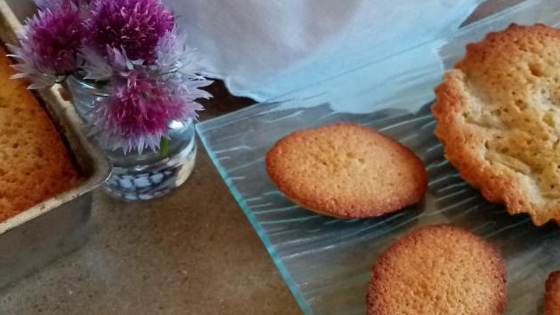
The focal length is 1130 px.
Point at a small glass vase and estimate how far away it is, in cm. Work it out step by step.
Position in the image: (143, 163)
Endpoints: (65, 83), (179, 185)
Apparent span = √((179 - 65)² + (185 - 83)²) = 153 px
Physical span ≈ 6.4 cm
Depth = focal length × physical span / apparent span = 1130 × 6.4 / 153 = 47.3 cm
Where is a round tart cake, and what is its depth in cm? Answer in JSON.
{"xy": [559, 126], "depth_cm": 48.3}
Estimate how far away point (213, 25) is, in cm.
48.4
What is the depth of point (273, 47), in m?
0.49
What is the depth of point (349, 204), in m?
0.45
